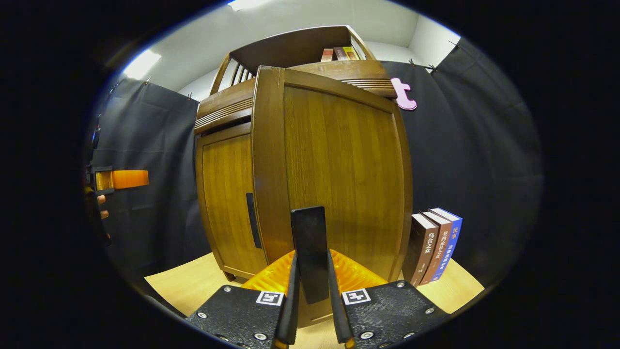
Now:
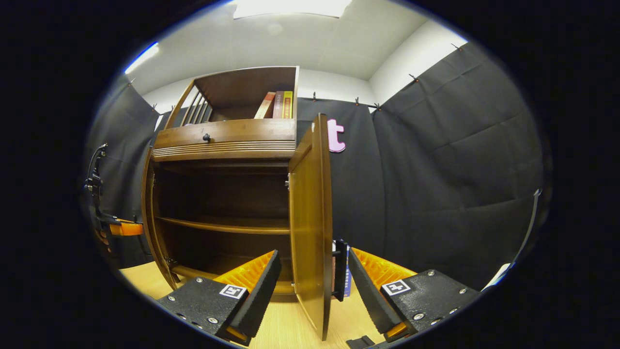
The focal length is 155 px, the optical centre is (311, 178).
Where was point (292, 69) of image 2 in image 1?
[343, 27]
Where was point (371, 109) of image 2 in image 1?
[428, 70]
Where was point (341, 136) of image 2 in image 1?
[409, 94]
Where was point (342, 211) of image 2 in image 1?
[427, 178]
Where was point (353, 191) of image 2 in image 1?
[435, 155]
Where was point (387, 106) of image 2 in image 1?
[443, 67]
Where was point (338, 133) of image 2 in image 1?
[405, 90]
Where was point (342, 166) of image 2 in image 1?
[418, 125]
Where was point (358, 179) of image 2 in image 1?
[438, 141]
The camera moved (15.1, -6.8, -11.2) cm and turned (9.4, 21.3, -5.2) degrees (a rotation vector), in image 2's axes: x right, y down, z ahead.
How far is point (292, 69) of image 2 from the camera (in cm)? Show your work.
In image 1: (343, 27)
Lens distortion: too large to triangulate
Depth ≈ 60.8 cm
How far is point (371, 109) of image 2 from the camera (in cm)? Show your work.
In image 1: (428, 70)
Lens distortion: too large to triangulate
Depth ≈ 132.0 cm
